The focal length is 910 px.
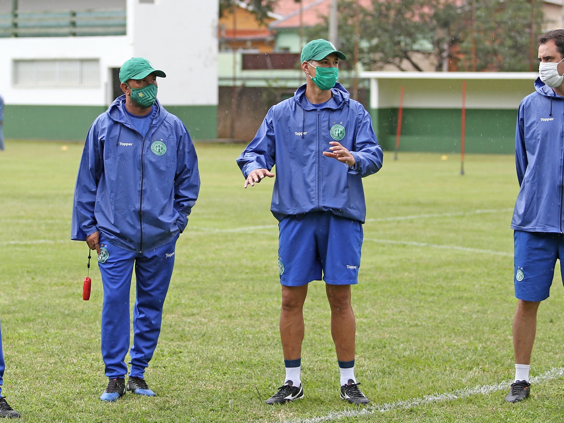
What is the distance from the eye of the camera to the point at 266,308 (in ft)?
27.2

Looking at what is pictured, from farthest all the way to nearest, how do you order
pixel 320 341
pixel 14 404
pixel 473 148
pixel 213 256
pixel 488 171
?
1. pixel 473 148
2. pixel 488 171
3. pixel 213 256
4. pixel 320 341
5. pixel 14 404

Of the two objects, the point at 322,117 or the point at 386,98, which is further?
the point at 386,98

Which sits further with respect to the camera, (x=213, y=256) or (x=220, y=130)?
(x=220, y=130)

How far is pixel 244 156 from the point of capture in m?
5.66

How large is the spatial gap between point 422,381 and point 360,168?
160 centimetres

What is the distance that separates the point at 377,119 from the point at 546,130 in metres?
29.8

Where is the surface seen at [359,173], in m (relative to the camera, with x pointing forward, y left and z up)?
(5.47, -0.46, 0.23)

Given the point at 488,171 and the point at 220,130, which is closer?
the point at 488,171

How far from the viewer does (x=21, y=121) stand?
39384 mm

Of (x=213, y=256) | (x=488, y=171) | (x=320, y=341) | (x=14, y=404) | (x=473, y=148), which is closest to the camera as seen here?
(x=14, y=404)

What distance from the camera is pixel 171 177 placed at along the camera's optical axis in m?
5.74

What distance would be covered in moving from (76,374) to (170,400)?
2.78ft

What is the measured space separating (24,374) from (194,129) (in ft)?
109

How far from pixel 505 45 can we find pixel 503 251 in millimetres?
27150

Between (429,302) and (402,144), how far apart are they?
27.0 meters

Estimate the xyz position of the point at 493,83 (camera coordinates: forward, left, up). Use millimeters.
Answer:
(34253, -7848, 4764)

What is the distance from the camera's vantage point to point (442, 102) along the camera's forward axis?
35114mm

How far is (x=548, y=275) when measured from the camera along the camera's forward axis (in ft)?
18.5

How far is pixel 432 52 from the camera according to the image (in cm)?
4143

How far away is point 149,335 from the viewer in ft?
19.0

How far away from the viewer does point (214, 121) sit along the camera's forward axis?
129 ft

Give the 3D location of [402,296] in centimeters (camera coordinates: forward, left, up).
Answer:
(892, -116, -83)
